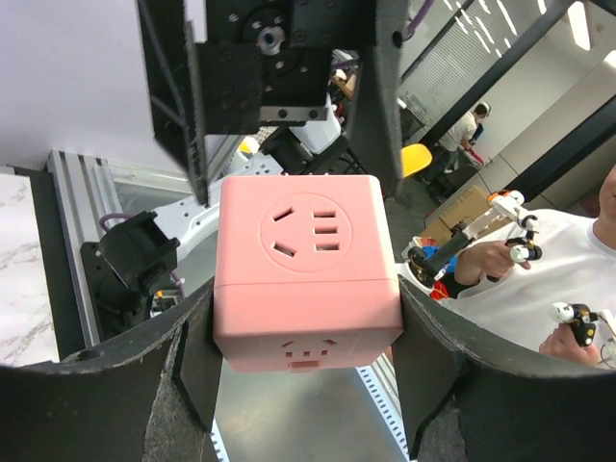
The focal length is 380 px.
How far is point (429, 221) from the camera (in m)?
4.120
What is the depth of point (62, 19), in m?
0.507
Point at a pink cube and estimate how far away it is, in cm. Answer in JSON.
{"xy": [306, 289], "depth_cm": 11.6}
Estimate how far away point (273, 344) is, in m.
0.116
